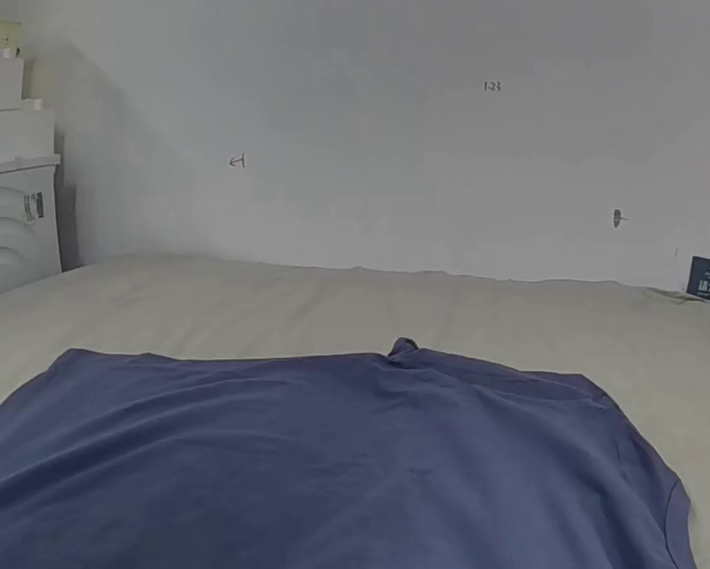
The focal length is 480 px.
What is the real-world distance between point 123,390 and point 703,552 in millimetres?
560

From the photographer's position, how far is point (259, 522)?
286 millimetres

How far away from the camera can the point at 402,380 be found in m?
0.455

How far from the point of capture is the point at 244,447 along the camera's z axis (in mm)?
371

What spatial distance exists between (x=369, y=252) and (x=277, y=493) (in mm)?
961

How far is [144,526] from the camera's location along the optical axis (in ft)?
0.927

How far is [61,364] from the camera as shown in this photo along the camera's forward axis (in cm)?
56.5

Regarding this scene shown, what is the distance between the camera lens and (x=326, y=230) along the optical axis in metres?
1.264

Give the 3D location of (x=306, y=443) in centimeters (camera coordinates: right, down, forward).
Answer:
(-4.3, 12.6, 37.5)

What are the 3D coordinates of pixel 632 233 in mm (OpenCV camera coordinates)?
(674, -160, 1060)

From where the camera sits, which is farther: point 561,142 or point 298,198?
point 298,198

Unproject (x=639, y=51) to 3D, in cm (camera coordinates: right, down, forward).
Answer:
(63.5, -62.4, 97.0)

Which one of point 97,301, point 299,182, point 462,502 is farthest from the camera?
point 299,182

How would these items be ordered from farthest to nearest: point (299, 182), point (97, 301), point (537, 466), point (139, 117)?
point (139, 117)
point (299, 182)
point (97, 301)
point (537, 466)

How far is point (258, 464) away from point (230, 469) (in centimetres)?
2.2

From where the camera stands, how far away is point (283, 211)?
1.286 meters

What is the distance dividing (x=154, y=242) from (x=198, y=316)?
783 mm

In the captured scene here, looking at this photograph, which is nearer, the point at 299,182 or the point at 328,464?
the point at 328,464

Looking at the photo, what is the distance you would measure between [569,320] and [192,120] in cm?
113.3

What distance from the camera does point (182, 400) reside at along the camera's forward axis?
46.0cm

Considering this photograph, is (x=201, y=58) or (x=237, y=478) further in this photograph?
(x=201, y=58)

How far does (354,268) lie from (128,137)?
845mm

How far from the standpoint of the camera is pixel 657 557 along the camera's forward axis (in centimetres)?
21.1
